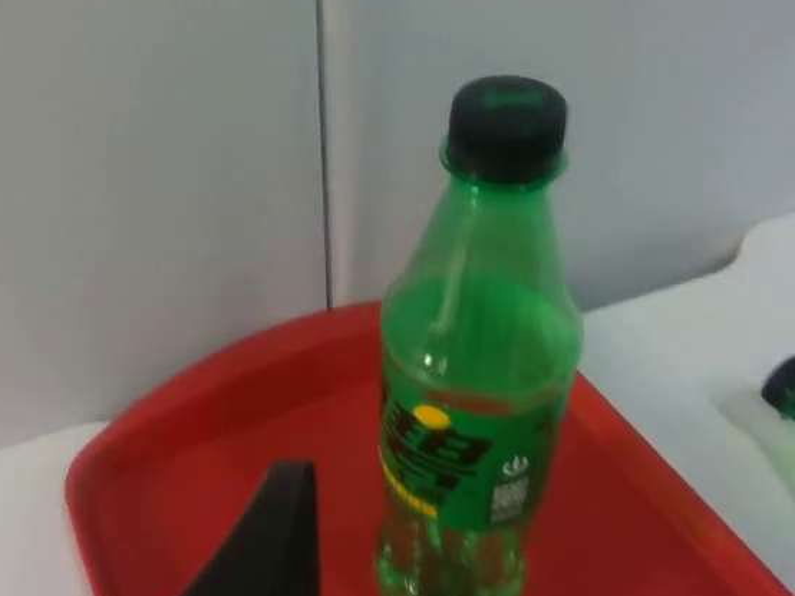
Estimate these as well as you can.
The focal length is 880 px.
> How wide is the black cap located at [505, 132], for grasping purposes? Use a full sentence.
The estimated width of the black cap located at [505, 132] is 2.7 centimetres.
> How far are the bottle located at [481, 319] and the black cap located at [505, 132] from each other? Use a full sentence.
The bottle located at [481, 319] and the black cap located at [505, 132] are 5.7 centimetres apart.
> Depth to the bottle, please. Use a full sentence.
From the lens, the bottle is about 24.1 centimetres away.
